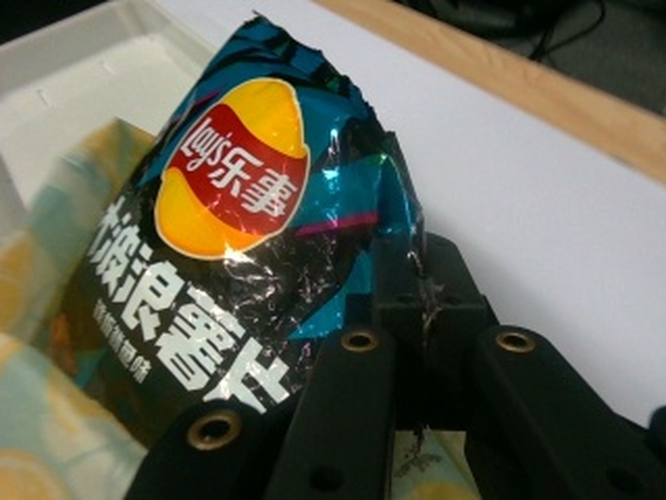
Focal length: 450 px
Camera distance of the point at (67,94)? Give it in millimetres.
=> 444 mm
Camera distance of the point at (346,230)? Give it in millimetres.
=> 121 mm
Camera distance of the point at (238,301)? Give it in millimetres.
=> 127 mm
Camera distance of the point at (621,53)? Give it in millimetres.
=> 1342 mm
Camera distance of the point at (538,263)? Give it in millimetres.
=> 256 mm
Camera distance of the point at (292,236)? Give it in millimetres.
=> 125 mm
